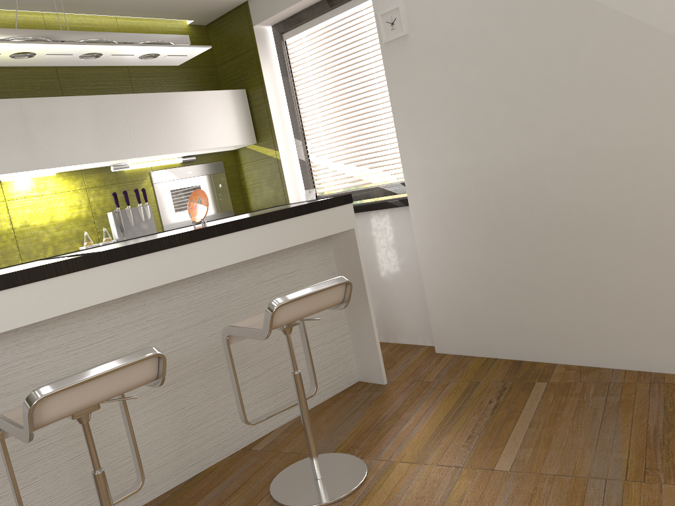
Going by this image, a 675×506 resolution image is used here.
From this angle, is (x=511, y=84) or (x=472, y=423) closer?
(x=472, y=423)

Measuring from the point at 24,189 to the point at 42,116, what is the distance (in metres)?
0.52

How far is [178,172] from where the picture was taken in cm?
456

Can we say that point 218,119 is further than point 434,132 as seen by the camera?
Yes

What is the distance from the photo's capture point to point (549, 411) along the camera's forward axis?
2.69 metres

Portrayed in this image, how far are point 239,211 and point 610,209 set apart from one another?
303cm

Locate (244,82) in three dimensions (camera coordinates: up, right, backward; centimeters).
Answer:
(136, -75, -467)

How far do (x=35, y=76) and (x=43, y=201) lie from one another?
830 mm

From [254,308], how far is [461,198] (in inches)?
53.4

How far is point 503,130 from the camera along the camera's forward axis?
10.3 ft

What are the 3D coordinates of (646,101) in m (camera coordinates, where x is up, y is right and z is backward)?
(0.68, 1.39, -2.63)

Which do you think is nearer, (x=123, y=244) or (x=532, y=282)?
(x=123, y=244)

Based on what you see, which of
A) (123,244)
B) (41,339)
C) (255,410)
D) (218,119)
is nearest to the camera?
(41,339)

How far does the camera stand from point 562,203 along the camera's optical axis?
118 inches

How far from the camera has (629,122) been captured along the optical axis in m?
2.70

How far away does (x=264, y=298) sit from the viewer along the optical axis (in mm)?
3094

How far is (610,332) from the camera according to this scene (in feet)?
9.79

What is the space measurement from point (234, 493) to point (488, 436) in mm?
1130

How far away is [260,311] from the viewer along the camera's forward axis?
3.07 meters

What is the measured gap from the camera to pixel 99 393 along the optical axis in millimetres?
1664

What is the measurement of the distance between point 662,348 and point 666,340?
0.16ft

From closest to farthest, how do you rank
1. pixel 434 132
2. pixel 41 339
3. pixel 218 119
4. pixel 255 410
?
pixel 41 339 < pixel 255 410 < pixel 434 132 < pixel 218 119

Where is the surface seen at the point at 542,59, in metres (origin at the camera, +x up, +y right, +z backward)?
(0.96, 1.02, -2.90)
